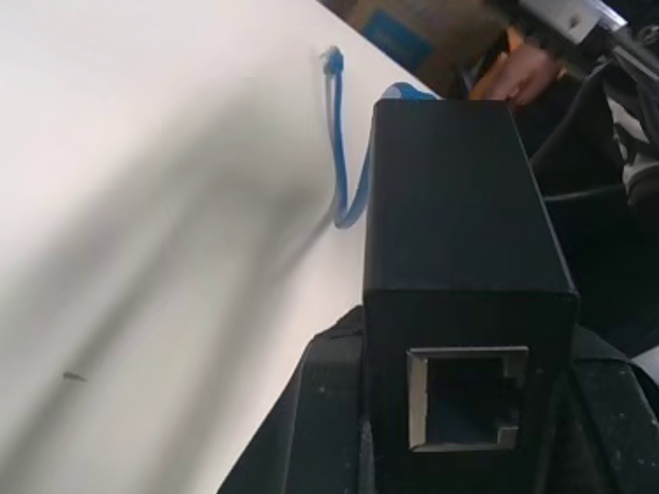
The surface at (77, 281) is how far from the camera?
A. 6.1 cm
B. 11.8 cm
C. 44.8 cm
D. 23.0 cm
D
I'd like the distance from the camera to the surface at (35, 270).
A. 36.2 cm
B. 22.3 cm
B
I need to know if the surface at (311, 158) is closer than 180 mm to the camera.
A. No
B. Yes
A
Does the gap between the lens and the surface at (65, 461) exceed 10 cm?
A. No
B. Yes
B
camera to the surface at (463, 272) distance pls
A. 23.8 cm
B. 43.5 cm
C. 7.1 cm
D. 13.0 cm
C
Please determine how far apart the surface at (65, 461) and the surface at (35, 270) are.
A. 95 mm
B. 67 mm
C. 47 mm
B
